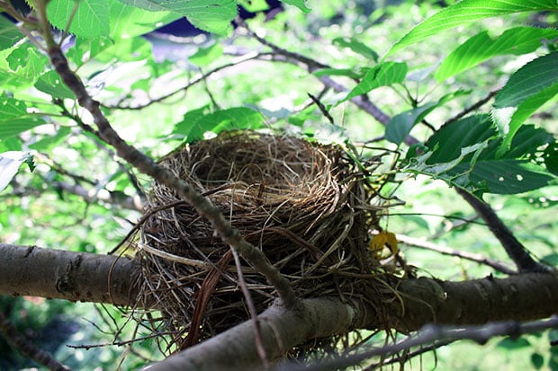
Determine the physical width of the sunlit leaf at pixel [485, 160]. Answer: 1.6 inches
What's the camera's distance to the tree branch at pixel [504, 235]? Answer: 16.9 inches
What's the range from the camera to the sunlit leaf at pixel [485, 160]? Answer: 15.4 inches
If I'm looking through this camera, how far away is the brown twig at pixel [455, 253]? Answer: 18.2 inches
